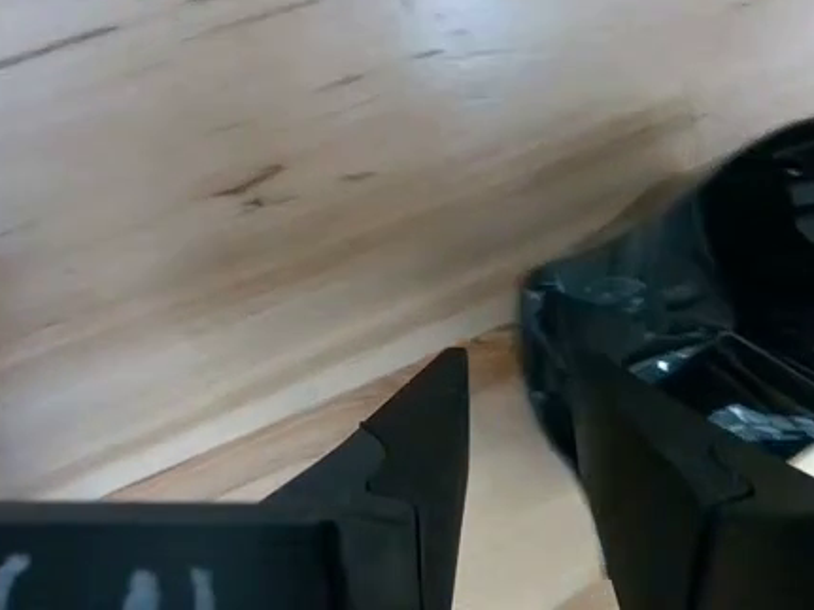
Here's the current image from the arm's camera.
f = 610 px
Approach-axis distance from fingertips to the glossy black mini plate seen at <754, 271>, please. About 42 mm, forward only.
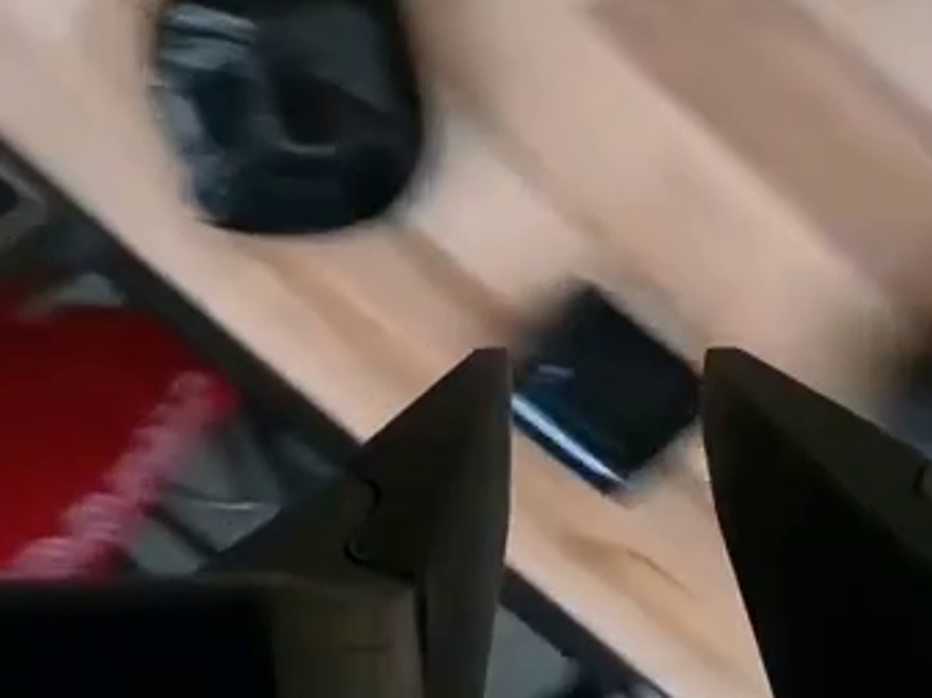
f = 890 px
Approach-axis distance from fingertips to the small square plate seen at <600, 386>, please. About 151 mm, forward only.
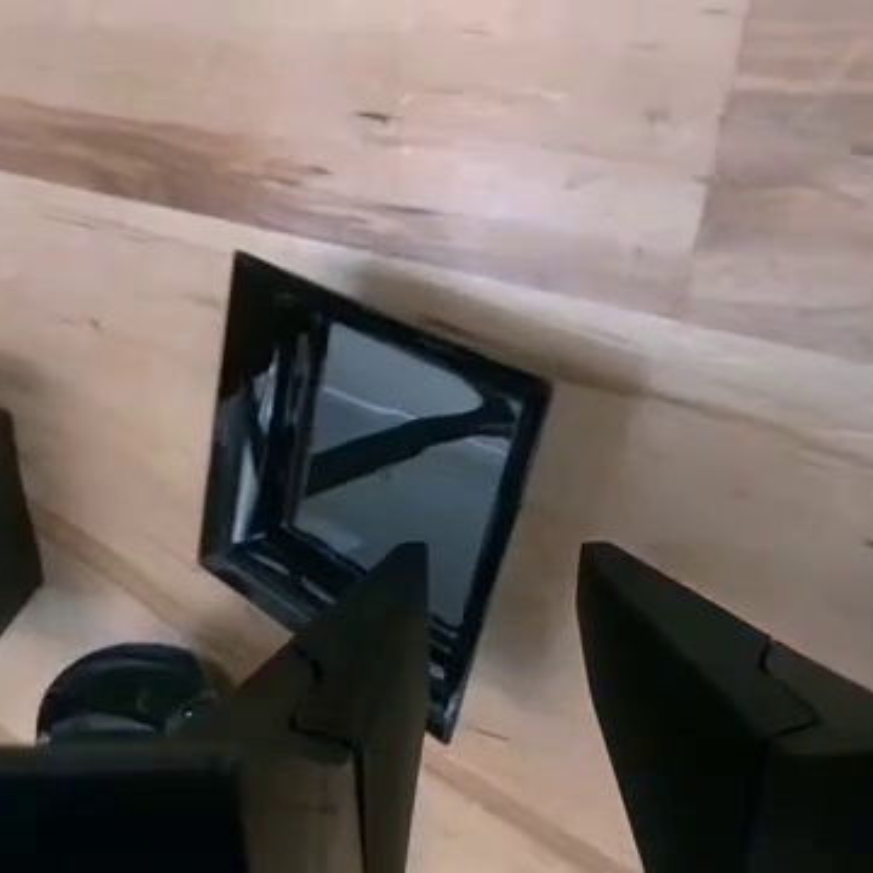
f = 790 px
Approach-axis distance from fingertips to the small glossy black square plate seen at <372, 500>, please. About 27 mm, forward only.
